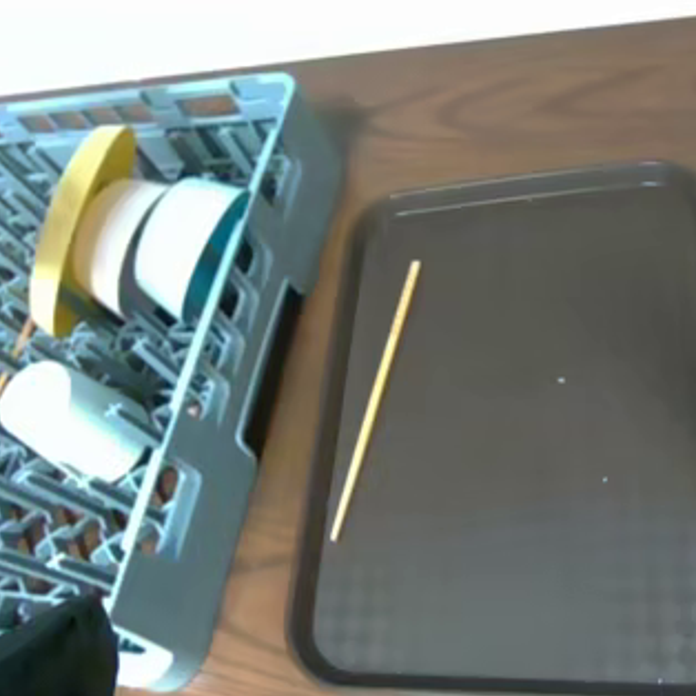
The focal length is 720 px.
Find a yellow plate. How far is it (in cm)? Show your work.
Pixel: (103, 158)
Edge pixels: (45, 328), (109, 127)
Size in pixels = √((109 - 45)² + (328 - 127)²) = 211 px
Actual size ≈ 16.2 cm
Depth = focal length × actual size / size in pixels = 720 × 16.2 / 211 = 55.3 cm
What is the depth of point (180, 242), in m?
0.52
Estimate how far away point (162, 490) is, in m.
0.49
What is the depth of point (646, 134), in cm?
61.3
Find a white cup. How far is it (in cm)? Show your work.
Pixel: (54, 404)
Edge pixels: (52, 462), (95, 382)
Size in pixels = √((95 - 52)² + (462 - 382)²) = 91 px
Actual size ≈ 6.5 cm
Depth = focal length × actual size / size in pixels = 720 × 6.5 / 91 = 51.4 cm
